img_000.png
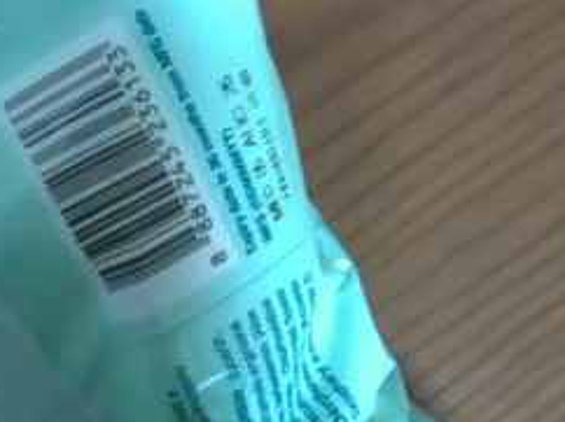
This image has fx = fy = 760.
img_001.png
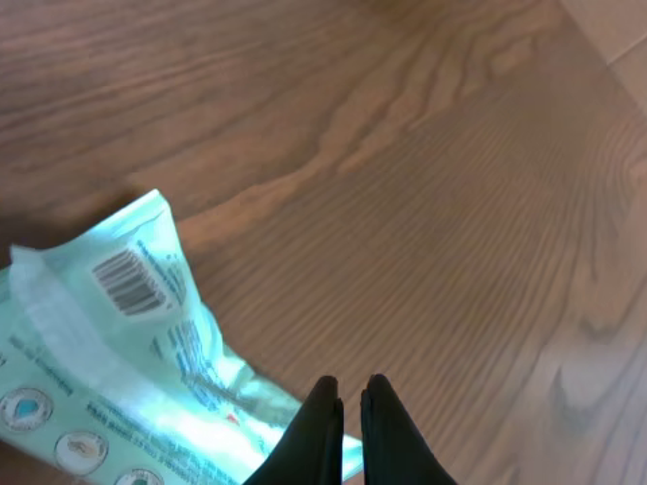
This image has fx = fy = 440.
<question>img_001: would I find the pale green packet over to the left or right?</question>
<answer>left</answer>
